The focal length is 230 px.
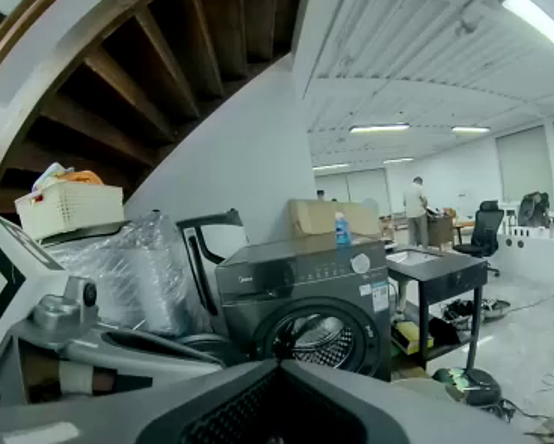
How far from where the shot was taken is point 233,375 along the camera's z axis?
0.08 metres

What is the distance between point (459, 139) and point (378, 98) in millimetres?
2488

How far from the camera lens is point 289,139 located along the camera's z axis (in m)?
1.81

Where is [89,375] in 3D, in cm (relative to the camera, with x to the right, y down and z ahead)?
(-10.4, 8.0, 8.7)

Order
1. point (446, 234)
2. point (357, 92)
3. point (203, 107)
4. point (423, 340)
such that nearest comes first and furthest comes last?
point (423, 340) → point (203, 107) → point (357, 92) → point (446, 234)

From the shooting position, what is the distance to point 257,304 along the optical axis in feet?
2.26

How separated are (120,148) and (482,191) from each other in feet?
17.67

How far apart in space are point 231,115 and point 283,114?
0.41 m

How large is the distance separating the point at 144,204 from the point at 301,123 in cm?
143.6

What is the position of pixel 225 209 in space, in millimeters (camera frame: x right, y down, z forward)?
(-399, -103, 1758)

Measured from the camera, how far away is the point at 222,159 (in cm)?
175.0

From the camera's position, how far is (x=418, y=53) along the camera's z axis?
190.2cm

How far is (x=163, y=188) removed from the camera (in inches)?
67.94

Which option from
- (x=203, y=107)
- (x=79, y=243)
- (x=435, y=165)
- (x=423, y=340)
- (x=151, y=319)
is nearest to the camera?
(x=79, y=243)

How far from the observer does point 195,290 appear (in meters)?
0.87

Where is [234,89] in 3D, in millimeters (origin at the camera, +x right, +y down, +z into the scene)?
(-339, -1063, 1713)

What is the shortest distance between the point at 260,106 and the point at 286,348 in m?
1.75

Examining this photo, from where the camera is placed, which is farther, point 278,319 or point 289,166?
point 289,166

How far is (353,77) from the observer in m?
2.40

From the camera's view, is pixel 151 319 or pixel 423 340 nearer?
pixel 151 319

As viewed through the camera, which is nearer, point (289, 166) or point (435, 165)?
point (289, 166)

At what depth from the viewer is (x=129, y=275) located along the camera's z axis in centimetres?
58.5

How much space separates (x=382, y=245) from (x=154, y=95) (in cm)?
148.2
